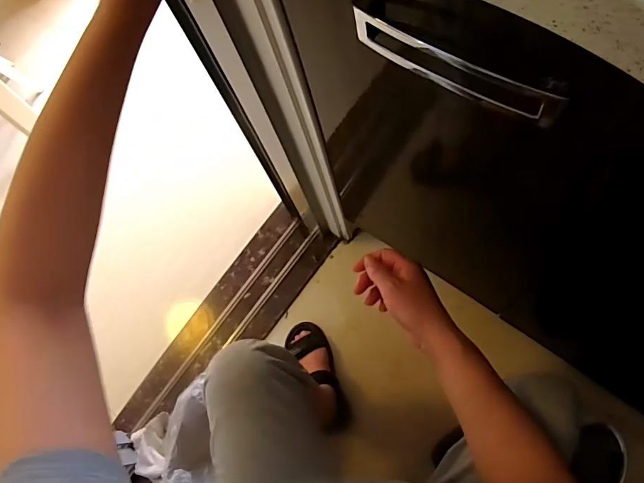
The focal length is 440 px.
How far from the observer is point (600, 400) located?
70.2 cm

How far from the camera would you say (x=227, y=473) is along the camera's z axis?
474mm

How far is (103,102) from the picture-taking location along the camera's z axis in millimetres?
248

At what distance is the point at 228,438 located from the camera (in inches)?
18.29

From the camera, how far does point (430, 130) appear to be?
1042 mm

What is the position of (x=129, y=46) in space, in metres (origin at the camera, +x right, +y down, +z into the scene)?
(-0.128, -0.133, 0.252)

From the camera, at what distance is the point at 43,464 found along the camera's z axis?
0.153 meters

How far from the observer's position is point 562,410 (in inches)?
14.88

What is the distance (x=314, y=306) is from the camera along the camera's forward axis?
3.108ft

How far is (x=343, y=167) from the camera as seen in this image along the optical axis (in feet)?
3.335

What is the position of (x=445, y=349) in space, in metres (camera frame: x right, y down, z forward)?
(0.117, 0.100, 0.389)
